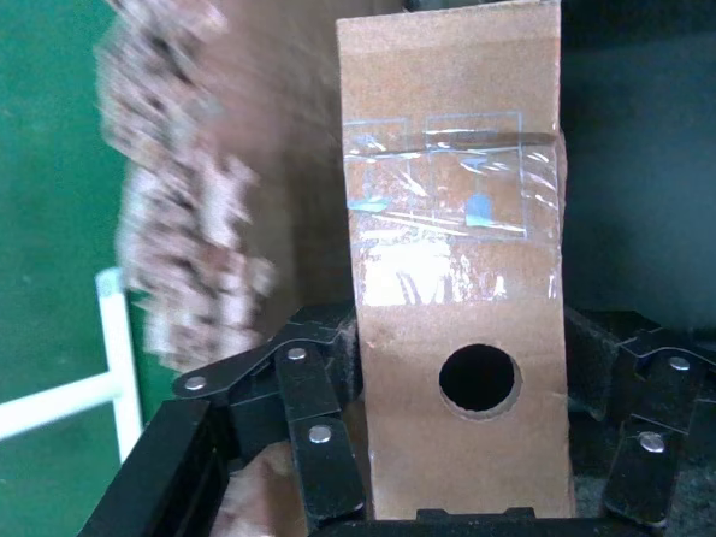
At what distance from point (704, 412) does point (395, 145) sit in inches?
3.66

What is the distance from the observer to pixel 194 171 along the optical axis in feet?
0.481

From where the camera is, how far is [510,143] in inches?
5.03

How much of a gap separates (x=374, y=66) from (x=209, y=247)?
0.216 feet

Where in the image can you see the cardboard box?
(457, 281)

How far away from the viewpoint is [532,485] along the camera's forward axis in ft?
0.432

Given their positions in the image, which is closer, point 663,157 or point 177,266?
point 177,266

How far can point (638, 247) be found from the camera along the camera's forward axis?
26.8cm

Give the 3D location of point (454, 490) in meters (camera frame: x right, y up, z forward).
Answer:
(0.026, -0.059, 0.136)

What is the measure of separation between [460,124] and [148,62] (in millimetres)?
84

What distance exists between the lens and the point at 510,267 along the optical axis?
5.13 inches

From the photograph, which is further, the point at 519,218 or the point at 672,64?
the point at 672,64

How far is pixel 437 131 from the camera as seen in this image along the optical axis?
5.17 inches

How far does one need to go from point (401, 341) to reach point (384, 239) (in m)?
0.027

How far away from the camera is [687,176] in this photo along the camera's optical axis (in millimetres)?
255

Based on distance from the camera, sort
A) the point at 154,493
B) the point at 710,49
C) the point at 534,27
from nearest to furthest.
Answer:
the point at 154,493 < the point at 534,27 < the point at 710,49

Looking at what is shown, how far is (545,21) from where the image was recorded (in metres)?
0.123

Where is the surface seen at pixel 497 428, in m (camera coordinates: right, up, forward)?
(0.037, -0.042, 0.133)
